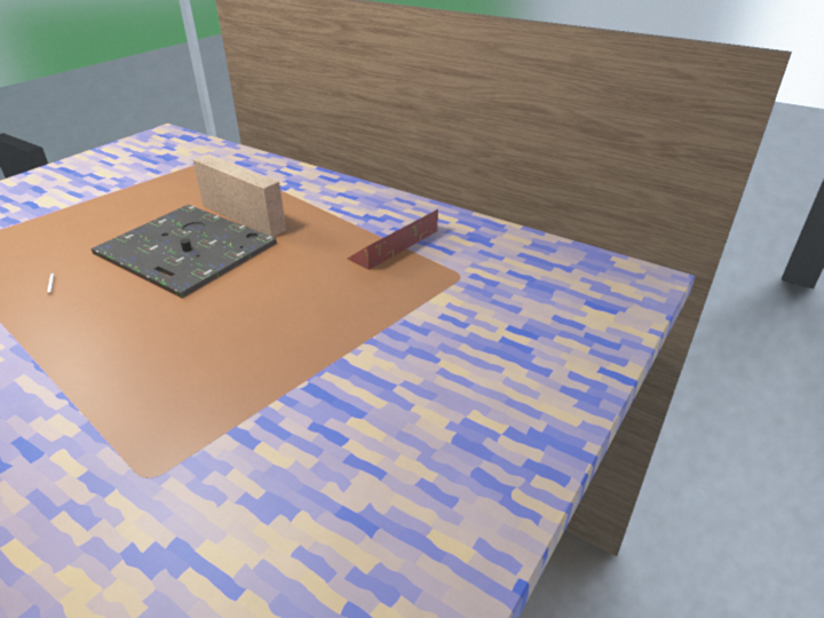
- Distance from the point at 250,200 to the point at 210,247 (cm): 8.8
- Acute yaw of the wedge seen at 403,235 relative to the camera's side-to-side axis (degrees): 48
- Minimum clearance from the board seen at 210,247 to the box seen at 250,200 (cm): 0.6
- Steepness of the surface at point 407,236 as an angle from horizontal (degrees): 90
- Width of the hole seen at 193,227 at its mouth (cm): 3.2
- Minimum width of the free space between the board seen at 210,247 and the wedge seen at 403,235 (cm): 10.9
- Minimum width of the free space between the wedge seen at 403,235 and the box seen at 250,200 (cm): 12.2
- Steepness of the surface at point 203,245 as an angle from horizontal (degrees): 0
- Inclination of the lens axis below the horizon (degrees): 36
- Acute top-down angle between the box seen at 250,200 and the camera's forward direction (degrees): 51
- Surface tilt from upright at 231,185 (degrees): 0
